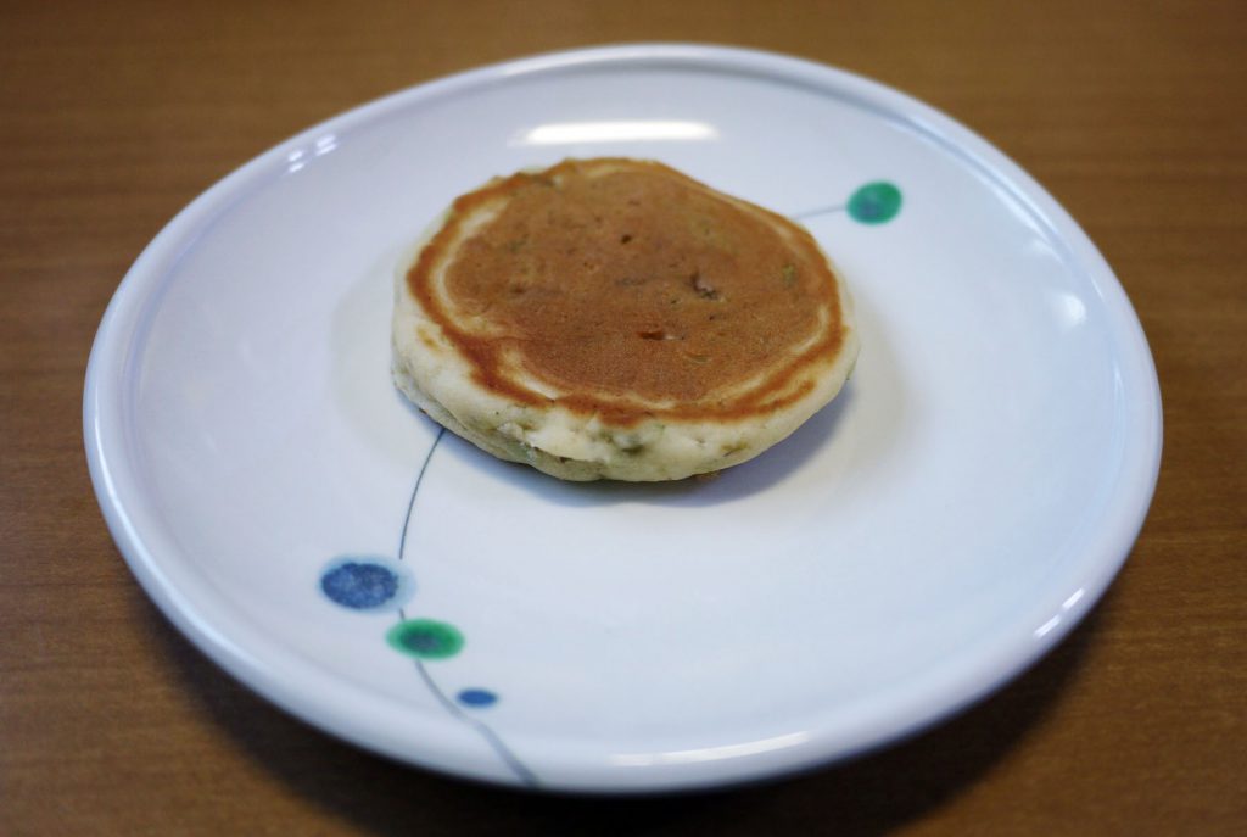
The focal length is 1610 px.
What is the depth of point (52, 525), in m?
0.31
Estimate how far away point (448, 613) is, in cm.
27.9
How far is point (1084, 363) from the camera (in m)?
0.32
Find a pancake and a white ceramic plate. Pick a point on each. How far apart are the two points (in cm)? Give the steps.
Pancake: pixel (620, 323), depth ≈ 31.8 cm
White ceramic plate: pixel (624, 569), depth ≈ 29.1 cm
Gap in the image plane ≈ 4.6 cm
Depth gap = 31.8 − 29.1 = 2.7 cm
Total distance = √(gap in the image plane² + depth gap²) = √(4.6² + 2.7²) = 5.3 cm
